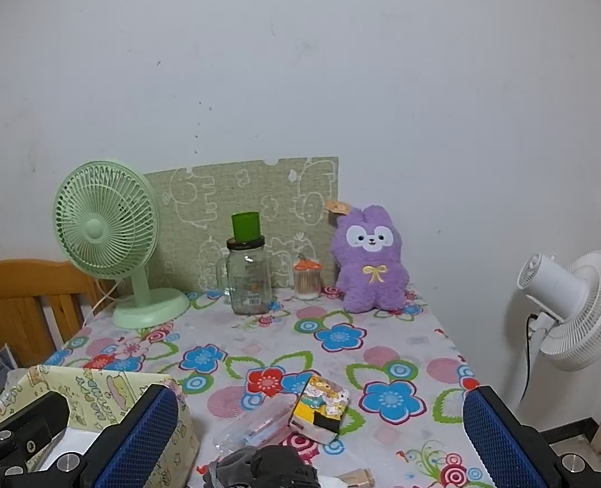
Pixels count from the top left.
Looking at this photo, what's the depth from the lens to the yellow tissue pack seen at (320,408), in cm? It's roughly 33.1 cm from the lens.
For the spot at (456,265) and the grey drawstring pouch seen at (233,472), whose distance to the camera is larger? the spot at (456,265)
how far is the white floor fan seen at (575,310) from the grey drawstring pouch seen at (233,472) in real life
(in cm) About 71.8 cm apart.
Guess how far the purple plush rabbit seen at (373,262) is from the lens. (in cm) The depth is 62.5 cm.
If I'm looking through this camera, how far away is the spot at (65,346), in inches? That's 21.1 in.
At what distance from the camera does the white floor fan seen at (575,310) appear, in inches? Its depth is about 21.8 in.
